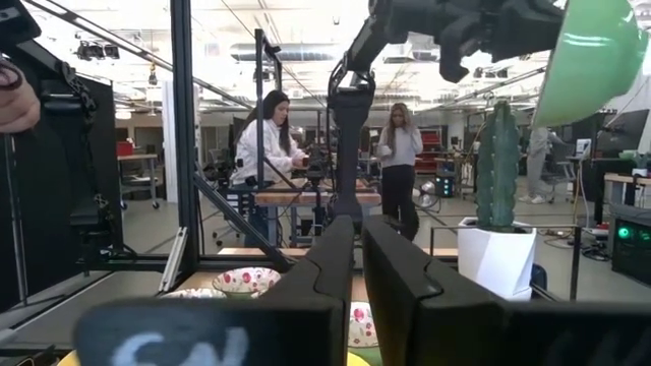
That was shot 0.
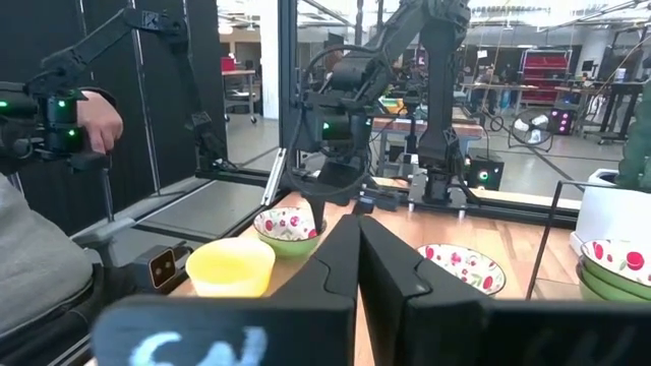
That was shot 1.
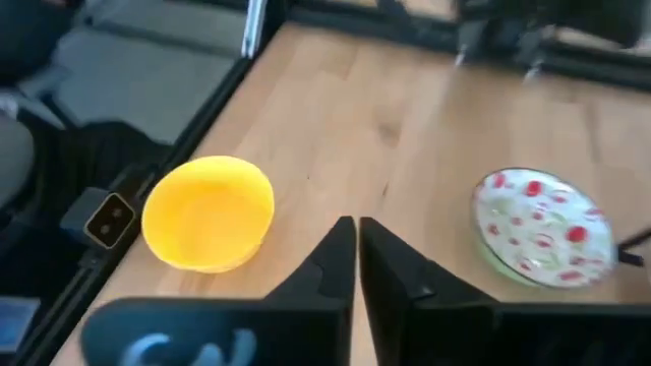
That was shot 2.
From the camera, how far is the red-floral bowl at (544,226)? about 1.1 feet
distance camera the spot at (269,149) about 1.5 feet
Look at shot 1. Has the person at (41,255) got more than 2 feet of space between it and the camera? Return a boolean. false
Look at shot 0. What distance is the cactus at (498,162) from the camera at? about 1.8 feet
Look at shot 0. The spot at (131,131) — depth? about 13.1 feet
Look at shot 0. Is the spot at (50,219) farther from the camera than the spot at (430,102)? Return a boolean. false
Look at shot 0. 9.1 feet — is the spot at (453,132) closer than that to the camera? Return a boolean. false
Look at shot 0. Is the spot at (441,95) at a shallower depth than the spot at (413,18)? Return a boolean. false
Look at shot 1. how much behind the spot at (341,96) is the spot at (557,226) about 0.7 feet
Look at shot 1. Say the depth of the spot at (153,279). about 1.4 feet
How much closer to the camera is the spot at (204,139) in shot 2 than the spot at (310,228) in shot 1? 0.5 feet
